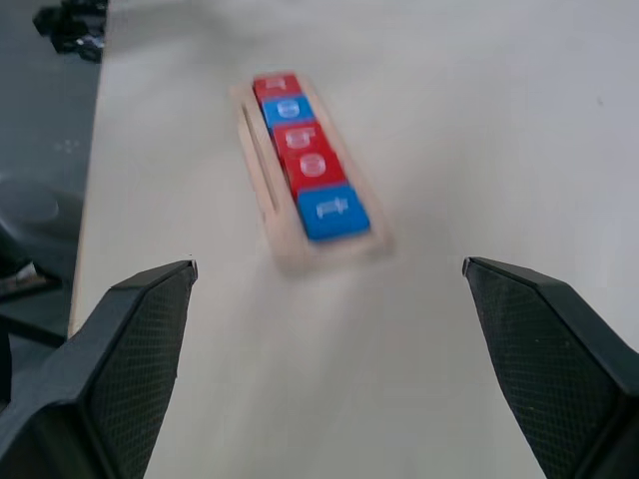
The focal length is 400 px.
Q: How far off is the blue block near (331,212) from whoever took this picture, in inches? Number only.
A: 8.6
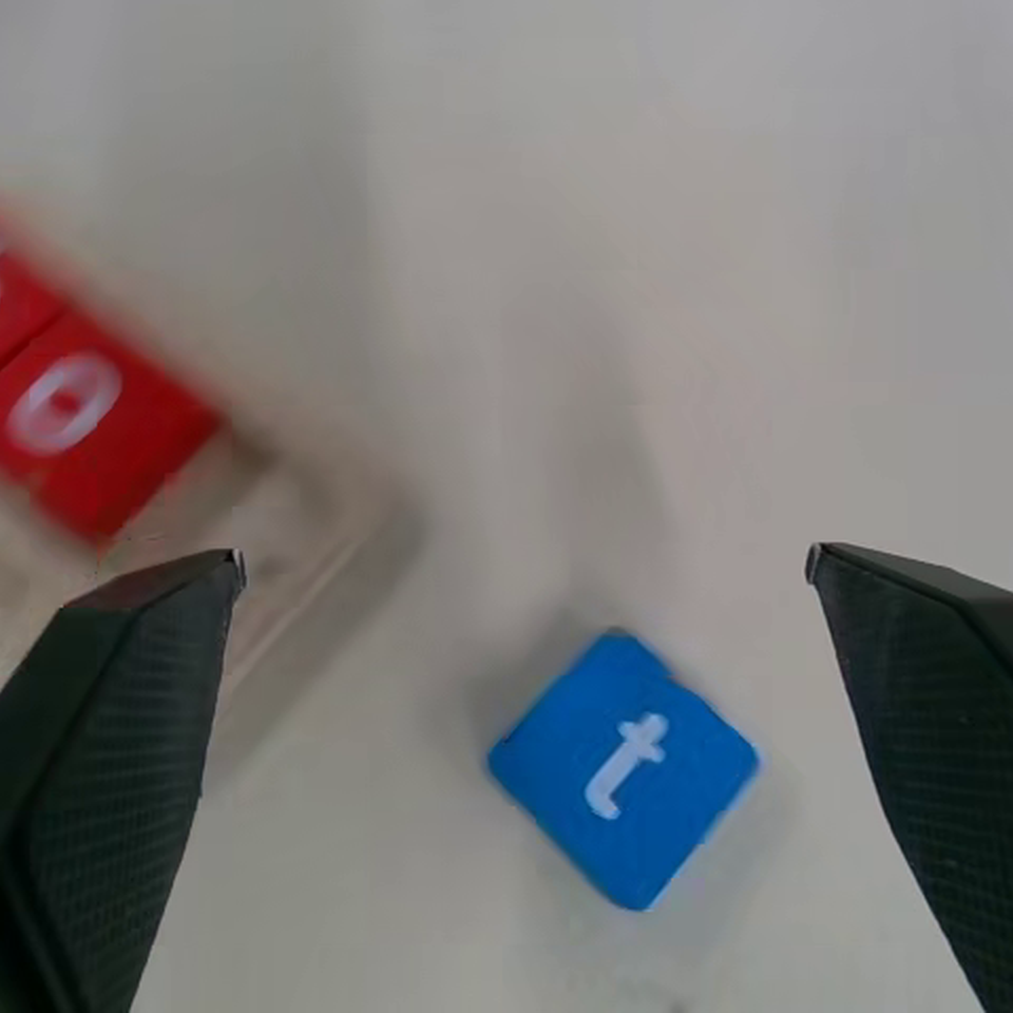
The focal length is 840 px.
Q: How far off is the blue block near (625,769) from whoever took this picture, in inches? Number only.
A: 5.2
